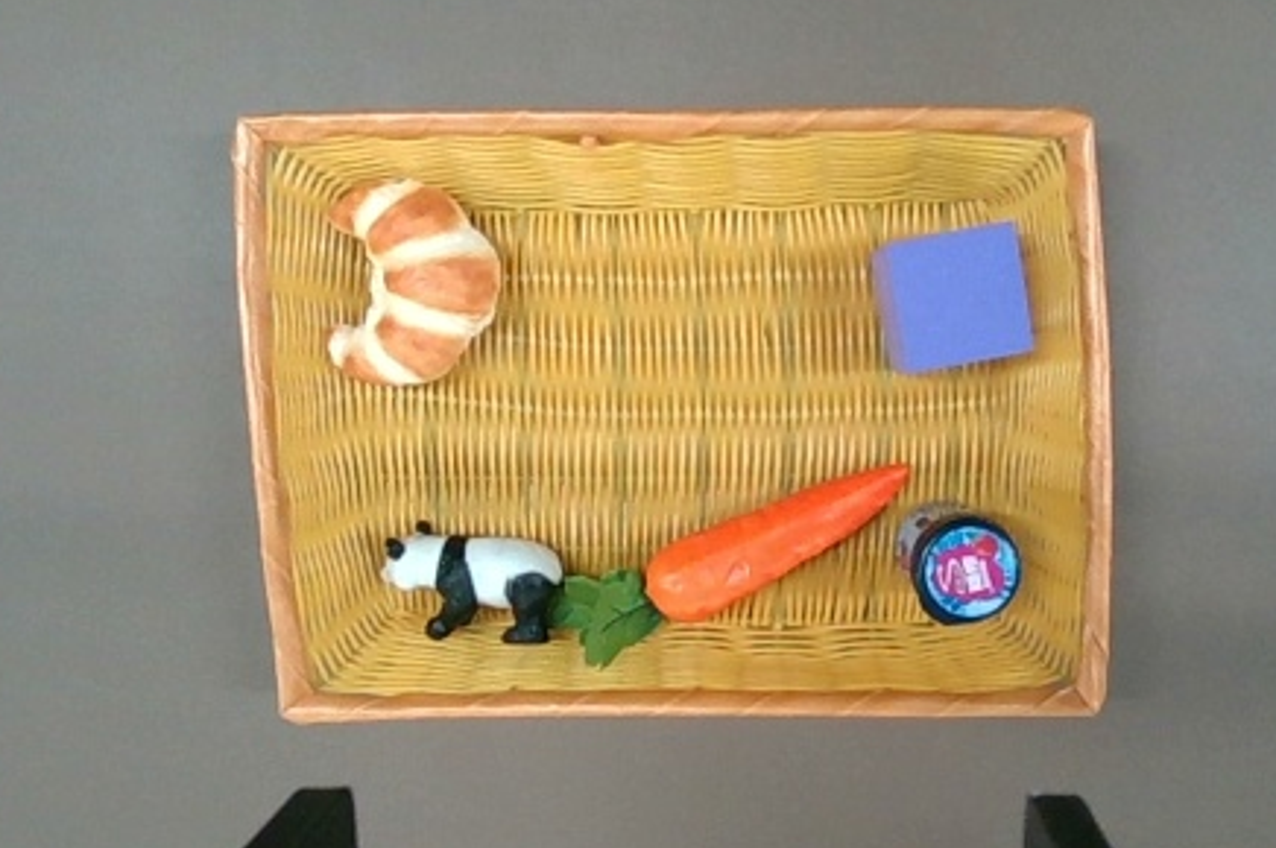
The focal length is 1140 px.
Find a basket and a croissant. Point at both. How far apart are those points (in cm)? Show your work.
Basket: at (677, 369), depth ~ 58.4 cm
Croissant: at (437, 276), depth ~ 53.1 cm
Gap in the image plane ~ 11.6 cm
Depth gap = 58.4 - 53.1 = 5.3 cm
Straight-line distance = sqrt(gap in the image plane**2 + depth gap**2) = sqrt(11.6**2 + 5.3**2) = 12.8 cm
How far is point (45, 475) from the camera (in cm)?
58.9
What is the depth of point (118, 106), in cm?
57.5
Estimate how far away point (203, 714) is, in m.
0.598
